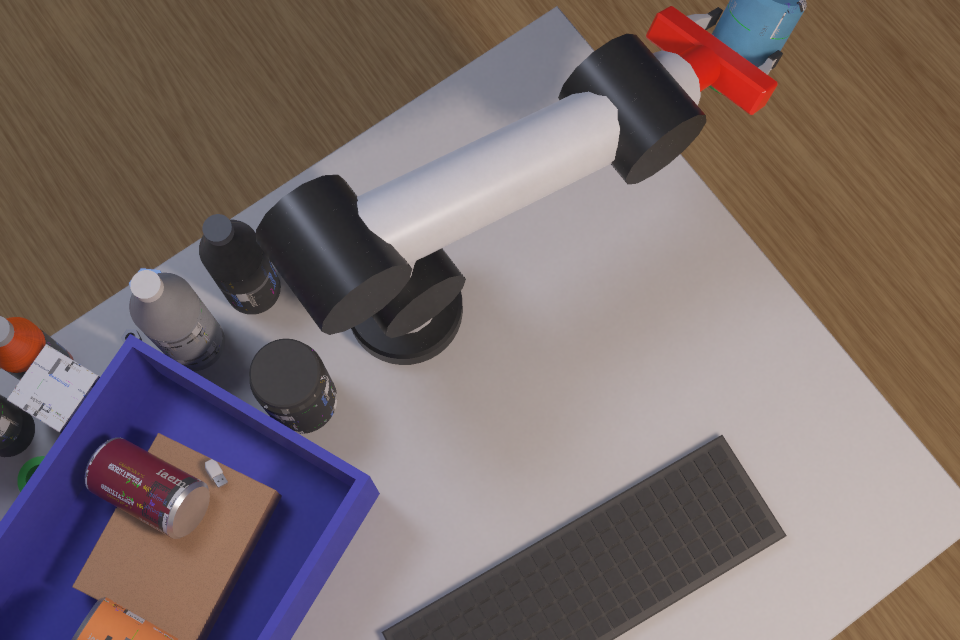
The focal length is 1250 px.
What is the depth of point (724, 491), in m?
1.38
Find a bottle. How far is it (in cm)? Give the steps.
Position in the image: (175, 319)
Endpoints: (152, 341), (197, 295)
Size in the image = sqrt((197 - 152)**2 + (341 - 295)**2) = 64 px
True size ~ 6.7 cm
Distance from the camera = focal length * true size / size in the image = 1250 * 6.7 / 64 = 130.9 cm
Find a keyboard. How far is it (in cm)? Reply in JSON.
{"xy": [613, 560], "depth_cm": 135.8}
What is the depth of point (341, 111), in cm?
237.7
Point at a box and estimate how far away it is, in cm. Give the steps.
Position in the image: (187, 564)
Endpoints: (116, 508), (240, 573)
Size in the image = sqrt((240 - 116)**2 + (573 - 508)**2) = 140 px
True size ~ 15.2 cm
Distance from the camera = focal length * true size / size in the image = 1250 * 15.2 / 140 = 135.7 cm
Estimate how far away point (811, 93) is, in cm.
237.7
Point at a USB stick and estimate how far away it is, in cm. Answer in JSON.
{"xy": [215, 473], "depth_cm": 134.5}
